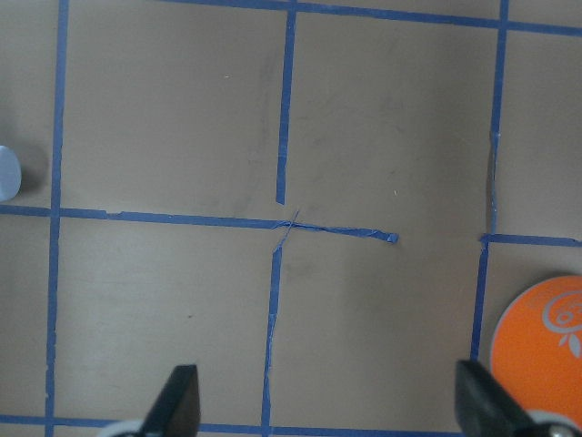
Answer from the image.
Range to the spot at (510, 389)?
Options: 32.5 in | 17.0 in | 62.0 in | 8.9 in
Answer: 17.0 in
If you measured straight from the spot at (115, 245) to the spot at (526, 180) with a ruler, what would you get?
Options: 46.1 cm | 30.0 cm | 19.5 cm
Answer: 46.1 cm
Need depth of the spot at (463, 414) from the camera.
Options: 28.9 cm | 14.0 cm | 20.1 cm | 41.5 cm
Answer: 14.0 cm
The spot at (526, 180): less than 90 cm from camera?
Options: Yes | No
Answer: Yes
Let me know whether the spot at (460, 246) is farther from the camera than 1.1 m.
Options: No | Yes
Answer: No
